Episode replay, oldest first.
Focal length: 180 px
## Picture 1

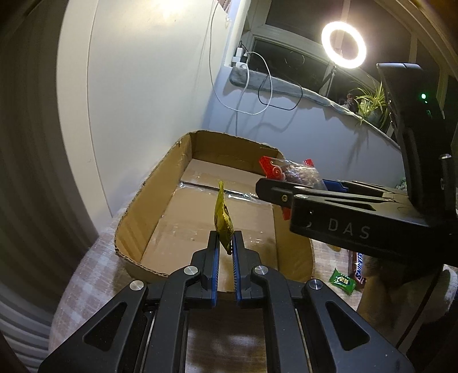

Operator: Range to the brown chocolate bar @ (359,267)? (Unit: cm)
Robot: Around 18.9 centimeters
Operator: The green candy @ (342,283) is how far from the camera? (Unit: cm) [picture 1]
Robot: Around 18.0 centimeters
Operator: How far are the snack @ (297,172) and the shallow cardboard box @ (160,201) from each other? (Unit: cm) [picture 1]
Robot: Around 16.2 centimeters
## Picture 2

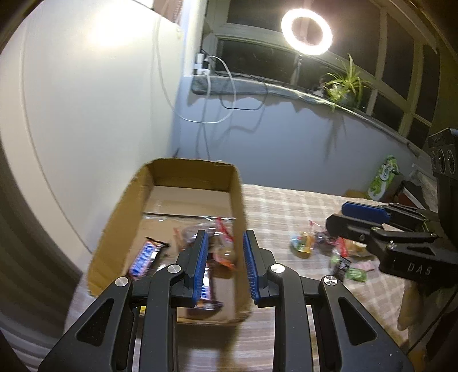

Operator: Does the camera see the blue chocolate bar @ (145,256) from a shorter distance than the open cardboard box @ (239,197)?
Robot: Yes
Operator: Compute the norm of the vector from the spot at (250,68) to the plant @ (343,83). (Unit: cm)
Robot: Around 82.4 centimeters
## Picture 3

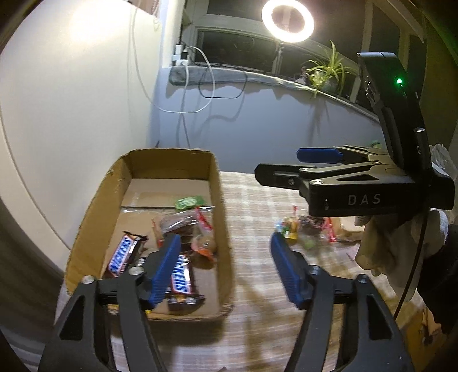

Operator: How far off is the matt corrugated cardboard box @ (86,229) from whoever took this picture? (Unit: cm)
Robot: Around 15.7 centimeters
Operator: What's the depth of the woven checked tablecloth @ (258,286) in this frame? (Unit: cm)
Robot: Around 19.5 centimeters
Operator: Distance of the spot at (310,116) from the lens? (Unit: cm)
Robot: Around 68.6 centimeters
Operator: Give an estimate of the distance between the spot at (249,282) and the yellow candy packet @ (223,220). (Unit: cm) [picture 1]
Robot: Around 4.5 centimeters
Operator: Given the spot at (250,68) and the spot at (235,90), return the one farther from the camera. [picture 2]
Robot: The spot at (250,68)
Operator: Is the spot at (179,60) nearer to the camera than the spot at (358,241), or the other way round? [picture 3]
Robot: The spot at (358,241)
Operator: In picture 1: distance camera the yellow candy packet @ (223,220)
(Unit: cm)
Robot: Around 11.1 centimeters
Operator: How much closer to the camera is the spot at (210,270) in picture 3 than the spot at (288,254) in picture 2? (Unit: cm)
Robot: 5.2 centimeters
